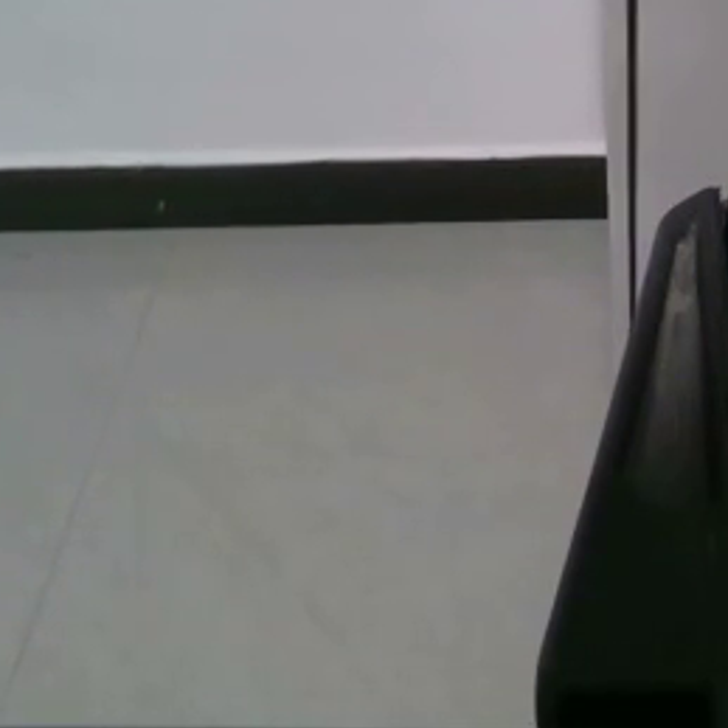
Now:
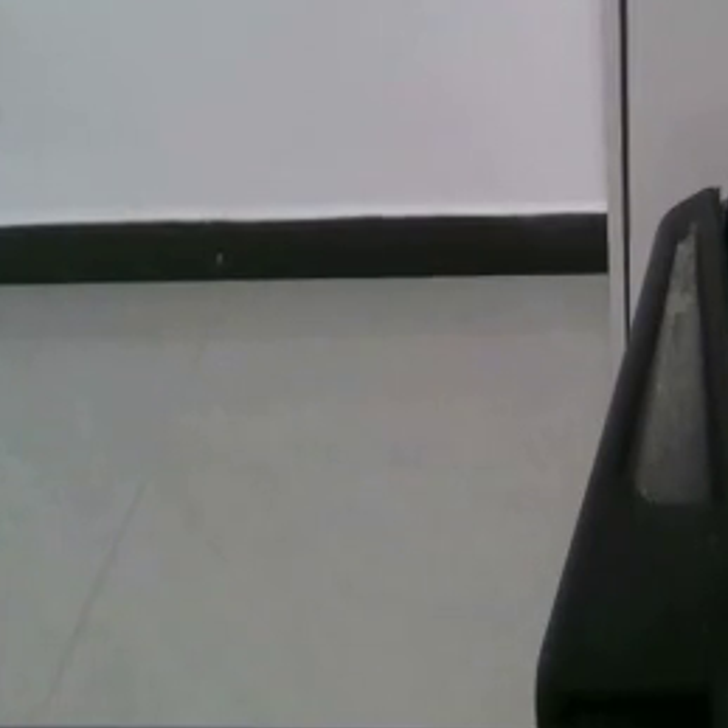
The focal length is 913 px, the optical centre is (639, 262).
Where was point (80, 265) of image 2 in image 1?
out of view
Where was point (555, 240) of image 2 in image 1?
[546, 182]
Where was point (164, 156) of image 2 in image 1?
[80, 92]
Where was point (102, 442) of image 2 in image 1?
[32, 429]
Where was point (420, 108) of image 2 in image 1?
[381, 38]
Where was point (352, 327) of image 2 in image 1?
[314, 288]
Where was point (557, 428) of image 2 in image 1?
[549, 414]
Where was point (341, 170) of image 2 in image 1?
[292, 108]
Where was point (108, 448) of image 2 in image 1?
[39, 436]
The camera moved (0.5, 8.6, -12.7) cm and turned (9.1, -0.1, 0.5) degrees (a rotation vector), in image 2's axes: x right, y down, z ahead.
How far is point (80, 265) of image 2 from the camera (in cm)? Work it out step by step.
Match in image 1: out of view, so can't triangulate
Depth by eye: about 93.1 cm
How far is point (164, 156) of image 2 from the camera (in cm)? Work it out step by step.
Match in image 1: (80, 92)
Lens distortion: small
Without the rotation = (80, 92) rotated by (-9.1, 0.1, -0.5) degrees = (90, 244)
Shift in y = 244 - 156 = 88 px
Pixels from centre = 244 - 262 = -18 px
Depth = (focal length * move down - pixels from centre * move ahead) / shift = (913 * 8.6 - (-18) * (-12.7)) / 88 = (7851.8 - 228.6) / 88 = 7623.2 / 88 = 86.6 cm
